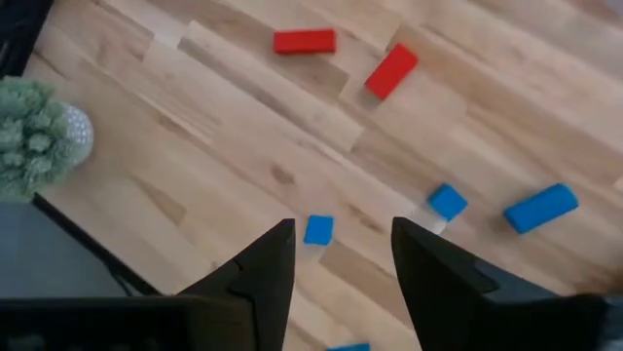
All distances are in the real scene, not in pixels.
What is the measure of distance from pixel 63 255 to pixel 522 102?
69.2 cm

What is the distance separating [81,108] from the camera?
48.1 centimetres

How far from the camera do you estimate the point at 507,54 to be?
0.347m

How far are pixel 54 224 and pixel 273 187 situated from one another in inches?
15.26

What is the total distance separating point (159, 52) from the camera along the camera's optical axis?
0.445 metres

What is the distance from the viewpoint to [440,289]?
73mm

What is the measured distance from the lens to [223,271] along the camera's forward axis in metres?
0.068

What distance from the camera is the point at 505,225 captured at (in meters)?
0.356

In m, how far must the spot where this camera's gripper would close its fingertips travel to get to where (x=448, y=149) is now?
0.297

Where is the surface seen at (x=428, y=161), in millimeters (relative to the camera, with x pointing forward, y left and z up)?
(371, -131, 17)

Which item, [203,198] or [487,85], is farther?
[203,198]

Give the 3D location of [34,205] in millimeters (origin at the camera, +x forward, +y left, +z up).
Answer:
(515, 467, -48)

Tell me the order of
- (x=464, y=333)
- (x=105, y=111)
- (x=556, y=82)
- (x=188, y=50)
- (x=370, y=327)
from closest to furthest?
(x=464, y=333) → (x=556, y=82) → (x=370, y=327) → (x=188, y=50) → (x=105, y=111)

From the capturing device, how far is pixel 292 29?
0.399 m

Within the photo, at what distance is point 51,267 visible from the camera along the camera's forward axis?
0.516 m

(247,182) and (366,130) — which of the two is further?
(247,182)

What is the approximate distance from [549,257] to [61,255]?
0.695 m

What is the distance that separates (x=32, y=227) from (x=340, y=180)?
20.63 inches

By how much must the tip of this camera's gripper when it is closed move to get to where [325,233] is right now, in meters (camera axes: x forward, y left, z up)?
(0.293, 0.000, -0.055)

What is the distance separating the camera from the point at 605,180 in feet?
1.087

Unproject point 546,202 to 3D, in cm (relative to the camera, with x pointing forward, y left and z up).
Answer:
(32.8, -24.0, -2.8)

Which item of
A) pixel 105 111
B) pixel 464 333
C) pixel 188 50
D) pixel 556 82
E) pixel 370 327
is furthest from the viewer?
pixel 105 111

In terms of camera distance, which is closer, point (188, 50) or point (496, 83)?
point (496, 83)

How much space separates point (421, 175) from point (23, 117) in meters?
0.475

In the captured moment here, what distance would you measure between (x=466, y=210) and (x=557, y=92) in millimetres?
158

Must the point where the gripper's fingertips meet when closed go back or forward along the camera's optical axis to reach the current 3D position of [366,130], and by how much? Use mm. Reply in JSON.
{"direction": "forward", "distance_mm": 277}

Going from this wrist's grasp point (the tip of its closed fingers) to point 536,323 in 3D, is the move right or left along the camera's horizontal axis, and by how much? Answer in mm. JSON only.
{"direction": "right", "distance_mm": 22}
